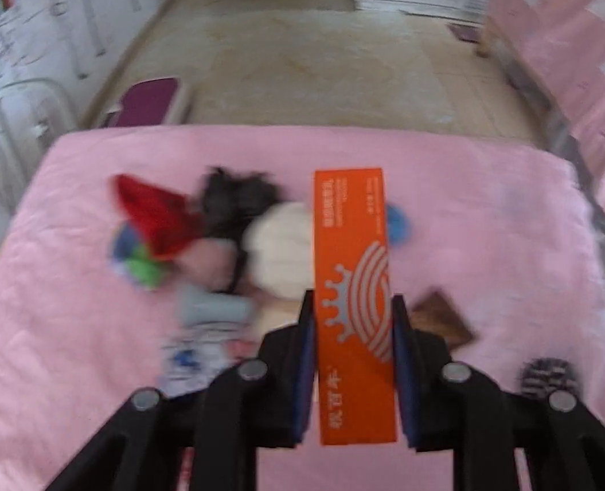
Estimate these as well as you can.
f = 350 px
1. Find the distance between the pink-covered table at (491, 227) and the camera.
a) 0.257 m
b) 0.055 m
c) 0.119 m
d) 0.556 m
a) 0.257 m
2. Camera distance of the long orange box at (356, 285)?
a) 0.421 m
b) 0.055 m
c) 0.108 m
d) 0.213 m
c) 0.108 m
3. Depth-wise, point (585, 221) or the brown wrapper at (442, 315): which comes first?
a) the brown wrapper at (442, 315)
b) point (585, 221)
a) the brown wrapper at (442, 315)
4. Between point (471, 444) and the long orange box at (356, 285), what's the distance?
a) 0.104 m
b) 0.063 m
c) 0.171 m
b) 0.063 m
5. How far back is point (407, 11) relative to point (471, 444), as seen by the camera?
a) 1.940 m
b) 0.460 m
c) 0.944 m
a) 1.940 m
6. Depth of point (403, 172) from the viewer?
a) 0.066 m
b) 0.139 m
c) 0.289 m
c) 0.289 m
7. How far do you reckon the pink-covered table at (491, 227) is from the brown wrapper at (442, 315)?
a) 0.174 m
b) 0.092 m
b) 0.092 m
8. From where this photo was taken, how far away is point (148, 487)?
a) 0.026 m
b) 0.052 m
b) 0.052 m
